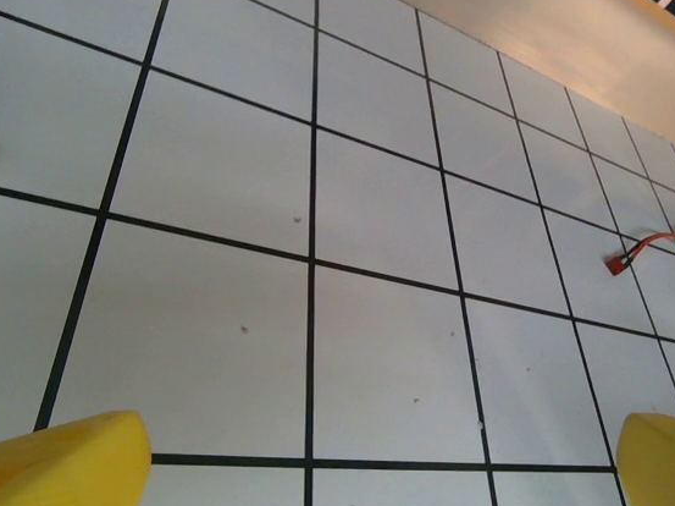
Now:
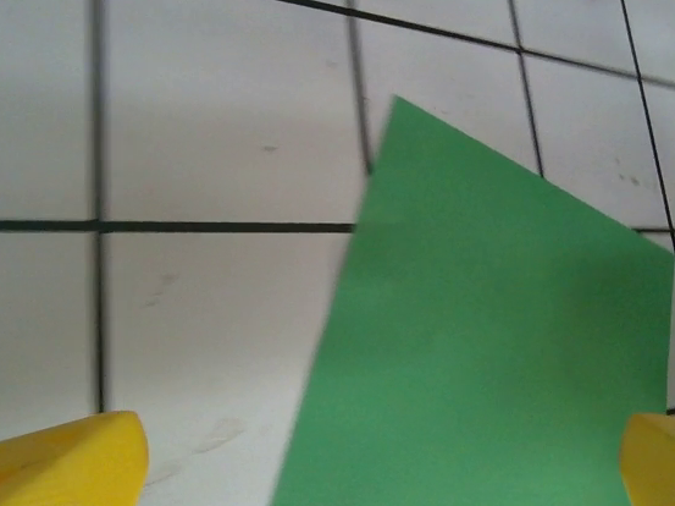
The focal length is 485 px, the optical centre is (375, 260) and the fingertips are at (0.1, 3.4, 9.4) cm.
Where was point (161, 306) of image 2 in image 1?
out of view
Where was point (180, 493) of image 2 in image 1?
out of view
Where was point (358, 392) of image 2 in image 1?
out of view
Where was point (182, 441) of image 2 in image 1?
out of view
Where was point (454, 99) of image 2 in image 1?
[534, 358]
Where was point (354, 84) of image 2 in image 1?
[468, 349]
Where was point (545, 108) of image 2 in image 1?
[596, 364]
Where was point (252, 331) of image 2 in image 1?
out of view
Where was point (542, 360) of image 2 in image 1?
out of view
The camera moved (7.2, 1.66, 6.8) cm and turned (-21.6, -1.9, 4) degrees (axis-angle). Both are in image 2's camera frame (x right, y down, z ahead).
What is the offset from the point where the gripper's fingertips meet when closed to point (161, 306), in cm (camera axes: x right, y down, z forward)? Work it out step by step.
Match in image 1: out of view, so can't triangulate
Estimated depth ≈ 15.9 cm
Right of the camera = (x − centre x) × depth ÷ focal length = (161 − 375) × 15.9 ÷ 485 = -7.0 cm
Down from the camera = (y − centre y) × depth ÷ focal length = (306 − 260) × 15.9 ÷ 485 = 1.5 cm
Offset = (right, down, depth) − fingertips = (-7.0, 1.5, 15.9) − (0.1, 3.4, 9.4) = (-7.1, -1.9, 6.5) cm
If I closed now, would that point be between the fingertips? no
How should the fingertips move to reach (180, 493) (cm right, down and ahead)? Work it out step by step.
Match in image 1: out of view, so can't triangulate
Estimated depth ≈ 15.1 cm
Right of the camera = (x − centre x) × depth ÷ focal length = (180 − 375) × 15.1 ÷ 485 = -6.1 cm
Down from the camera = (y − centre y) × depth ÷ focal length = (493 − 260) × 15.1 ÷ 485 = 7.3 cm
Offset = (right, down, depth) − fingertips = (-6.1, 7.3, 15.1) − (0.1, 3.4, 9.4) = (-6.2, 3.9, 5.7) cm
If I closed now, would that point be between the fingertips? no
